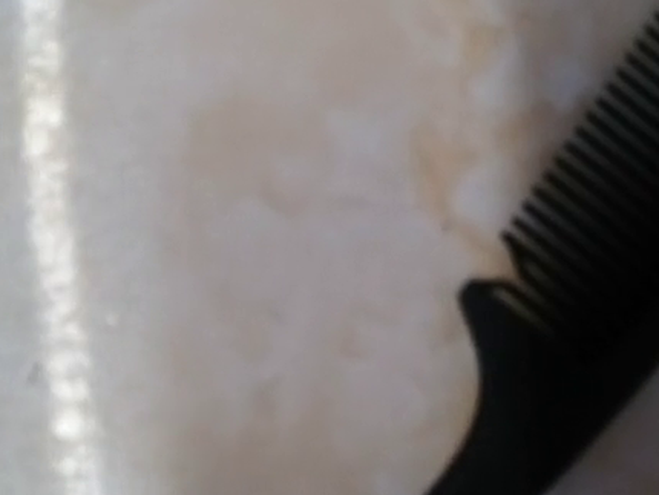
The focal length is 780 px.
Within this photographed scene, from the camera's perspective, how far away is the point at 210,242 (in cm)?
9.1

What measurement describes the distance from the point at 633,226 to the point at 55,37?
7.3 centimetres

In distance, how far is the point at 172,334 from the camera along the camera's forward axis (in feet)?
0.301

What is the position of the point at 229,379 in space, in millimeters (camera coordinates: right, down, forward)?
(-12, 16, 92)

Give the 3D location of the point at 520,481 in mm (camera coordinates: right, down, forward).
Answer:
(23, 29, 93)

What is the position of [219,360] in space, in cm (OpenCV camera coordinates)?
(-1.3, 1.3, 9.2)

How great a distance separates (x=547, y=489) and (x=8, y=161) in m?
0.077

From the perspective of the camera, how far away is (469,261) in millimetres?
91

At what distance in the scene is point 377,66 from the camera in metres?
0.090

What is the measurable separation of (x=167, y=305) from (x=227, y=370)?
0.010 meters

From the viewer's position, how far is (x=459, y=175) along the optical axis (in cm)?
9.1

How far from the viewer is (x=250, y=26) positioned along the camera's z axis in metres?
0.090

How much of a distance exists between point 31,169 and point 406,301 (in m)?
0.048

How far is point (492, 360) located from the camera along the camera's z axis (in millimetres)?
92

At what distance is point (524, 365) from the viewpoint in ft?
0.300

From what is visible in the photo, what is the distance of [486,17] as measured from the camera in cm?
9.0

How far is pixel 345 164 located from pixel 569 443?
0.043 meters

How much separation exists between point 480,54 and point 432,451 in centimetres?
4.8
